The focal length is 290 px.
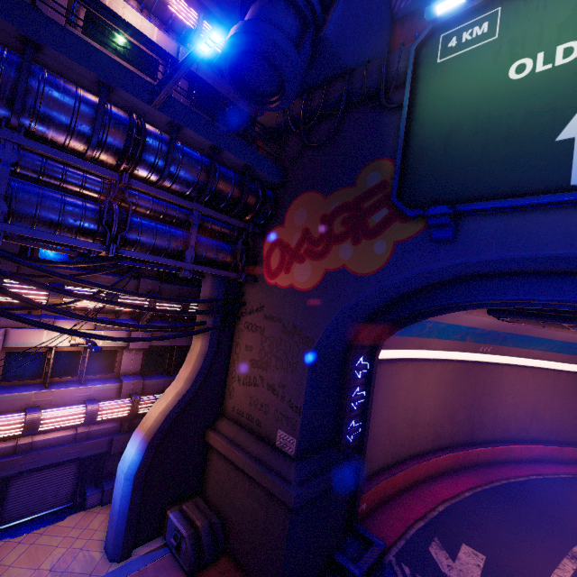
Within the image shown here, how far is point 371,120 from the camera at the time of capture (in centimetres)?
1008

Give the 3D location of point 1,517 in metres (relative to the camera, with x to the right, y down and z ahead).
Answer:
(-10.77, 8.57, 10.82)

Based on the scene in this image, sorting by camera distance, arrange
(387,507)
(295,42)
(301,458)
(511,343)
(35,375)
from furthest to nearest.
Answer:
(511,343)
(387,507)
(35,375)
(301,458)
(295,42)

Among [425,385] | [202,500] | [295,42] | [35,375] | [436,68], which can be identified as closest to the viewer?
[436,68]

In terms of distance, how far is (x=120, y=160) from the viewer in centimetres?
853

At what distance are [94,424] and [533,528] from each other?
23233mm

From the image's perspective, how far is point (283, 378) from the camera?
11180 millimetres

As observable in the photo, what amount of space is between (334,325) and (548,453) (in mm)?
27854

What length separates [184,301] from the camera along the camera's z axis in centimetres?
1131

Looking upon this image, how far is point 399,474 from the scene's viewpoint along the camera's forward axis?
1680 cm

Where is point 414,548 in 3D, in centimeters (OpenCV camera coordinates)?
(573, 1185, 1315)

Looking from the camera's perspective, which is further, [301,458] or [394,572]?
[394,572]

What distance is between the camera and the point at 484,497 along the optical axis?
59.2ft

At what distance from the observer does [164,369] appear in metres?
15.1

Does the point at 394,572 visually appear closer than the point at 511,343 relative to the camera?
Yes

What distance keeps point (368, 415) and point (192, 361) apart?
8.46m

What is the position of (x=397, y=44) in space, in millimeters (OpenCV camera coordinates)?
(4575, -10269, 12148)

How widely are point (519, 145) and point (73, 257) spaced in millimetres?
12933

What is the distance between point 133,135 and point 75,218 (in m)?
2.91

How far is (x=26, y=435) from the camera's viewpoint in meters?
11.0

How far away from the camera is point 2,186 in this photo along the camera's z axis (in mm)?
6848

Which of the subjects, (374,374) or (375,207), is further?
(374,374)

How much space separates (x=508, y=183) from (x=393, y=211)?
3021mm
